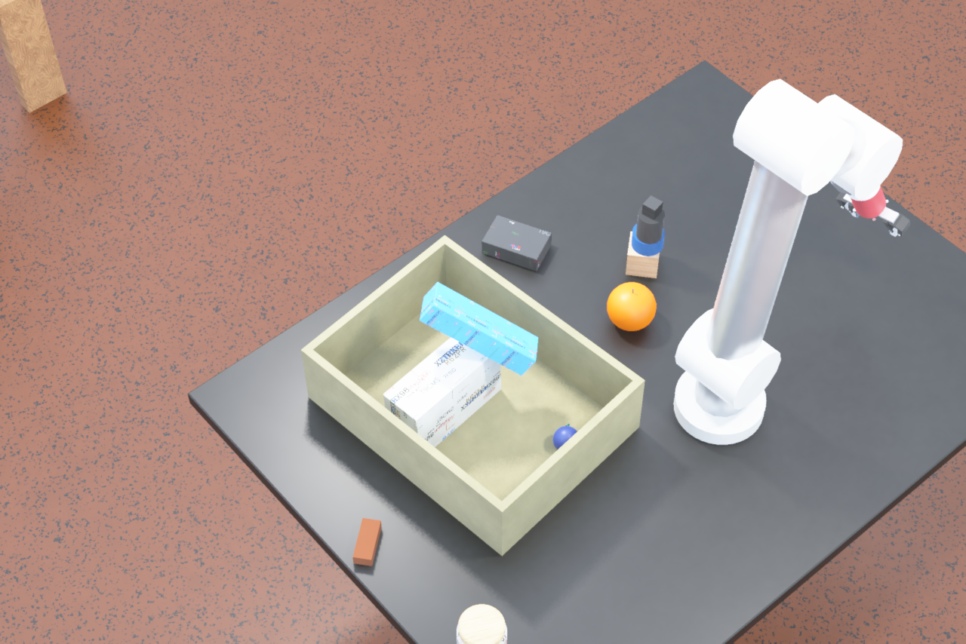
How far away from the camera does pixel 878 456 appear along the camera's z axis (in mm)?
2454

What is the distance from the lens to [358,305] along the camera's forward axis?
2.478 m

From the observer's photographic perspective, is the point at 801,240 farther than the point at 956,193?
No

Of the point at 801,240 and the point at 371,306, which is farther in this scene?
the point at 801,240

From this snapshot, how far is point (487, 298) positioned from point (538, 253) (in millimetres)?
145

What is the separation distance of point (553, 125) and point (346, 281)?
645 mm

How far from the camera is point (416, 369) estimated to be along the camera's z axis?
2424mm

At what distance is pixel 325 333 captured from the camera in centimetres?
244.7

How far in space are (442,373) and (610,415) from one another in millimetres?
251

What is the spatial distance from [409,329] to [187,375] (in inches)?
37.58

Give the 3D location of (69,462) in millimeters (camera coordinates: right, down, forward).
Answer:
(-814, 277, 3285)

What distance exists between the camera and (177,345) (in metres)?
3.459

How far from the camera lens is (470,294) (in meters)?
2.591

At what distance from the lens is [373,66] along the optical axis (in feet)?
12.981

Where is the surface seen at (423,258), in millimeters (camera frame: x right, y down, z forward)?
(-90, -97, 2533)

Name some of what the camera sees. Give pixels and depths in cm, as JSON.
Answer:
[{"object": "box", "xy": [444, 391], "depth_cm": 240.0}]

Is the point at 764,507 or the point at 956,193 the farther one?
the point at 956,193

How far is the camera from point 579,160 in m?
2.818
